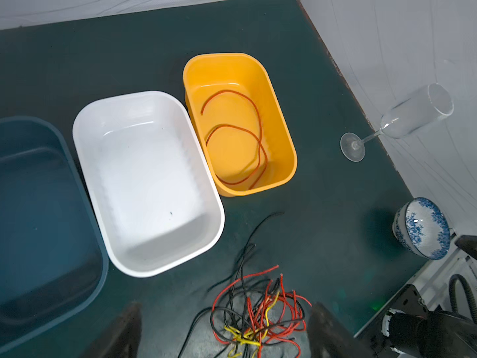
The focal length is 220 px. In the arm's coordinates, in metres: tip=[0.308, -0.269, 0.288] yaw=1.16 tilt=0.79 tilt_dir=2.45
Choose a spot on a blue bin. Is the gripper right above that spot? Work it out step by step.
Blue bin: at (10, 259)
Going straight down, the gripper lands at: (172, 276)
Gap right in the image ≈ -0.216 m
Gap up in the image ≈ 0.023 m
Image right, in the arm's axes = (cos(yaw), sin(yaw)) = (cos(1.16), sin(1.16)) = (0.399, 0.917)
Image up, in the arm's axes = (-sin(yaw), cos(yaw)) = (-0.917, 0.399)
Move = gap right * image right + gap up * image up = -0.216 * (0.399, 0.917) + 0.023 * (-0.917, 0.399) = (-0.107, -0.189) m
New position = tip + move = (0.308, -0.269) + (-0.107, -0.189) = (0.201, -0.458) m
Length of the move = sqrt((-0.107)^2 + (-0.189)^2) = 0.217 m
Lined up (within 0.02 m)? 0.217 >= 0.02, so no
